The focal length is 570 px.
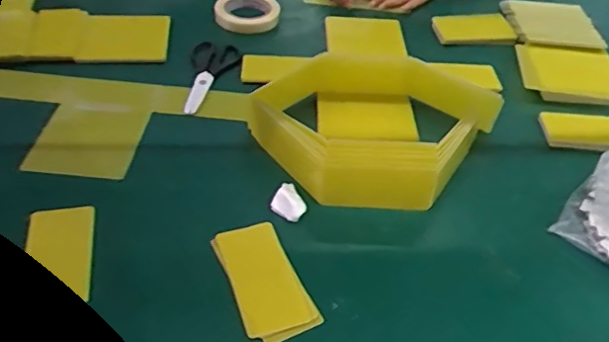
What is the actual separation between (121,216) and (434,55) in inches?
23.17

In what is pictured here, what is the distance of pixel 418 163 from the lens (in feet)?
2.197

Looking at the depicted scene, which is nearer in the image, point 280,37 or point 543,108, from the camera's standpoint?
point 543,108

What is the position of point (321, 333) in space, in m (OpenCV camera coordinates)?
(0.018, 0.165, 0.576)

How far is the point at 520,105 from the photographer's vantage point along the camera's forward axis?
0.872 m

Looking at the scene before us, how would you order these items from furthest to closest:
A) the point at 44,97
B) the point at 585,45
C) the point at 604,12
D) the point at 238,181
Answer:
the point at 604,12 > the point at 585,45 > the point at 44,97 > the point at 238,181

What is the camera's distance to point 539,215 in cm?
71.3

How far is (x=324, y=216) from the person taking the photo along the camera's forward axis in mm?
681

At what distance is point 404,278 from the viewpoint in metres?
0.633

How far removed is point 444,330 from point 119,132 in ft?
1.605

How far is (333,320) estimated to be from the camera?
0.587 meters

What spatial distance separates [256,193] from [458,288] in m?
0.261

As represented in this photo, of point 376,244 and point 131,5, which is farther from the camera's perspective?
point 131,5

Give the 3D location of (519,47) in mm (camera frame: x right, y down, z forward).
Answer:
(364, -208, 958)

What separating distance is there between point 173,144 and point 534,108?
1.793 ft

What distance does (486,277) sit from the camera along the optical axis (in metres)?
0.653

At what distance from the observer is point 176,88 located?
0.836 metres

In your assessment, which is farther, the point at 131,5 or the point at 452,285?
the point at 131,5

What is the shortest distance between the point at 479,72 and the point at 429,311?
0.465 m

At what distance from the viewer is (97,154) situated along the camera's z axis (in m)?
0.741

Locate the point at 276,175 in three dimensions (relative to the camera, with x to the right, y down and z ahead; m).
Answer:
(-0.036, 0.006, 0.716)

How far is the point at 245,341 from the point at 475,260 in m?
0.289

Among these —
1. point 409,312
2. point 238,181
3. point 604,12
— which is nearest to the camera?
point 409,312
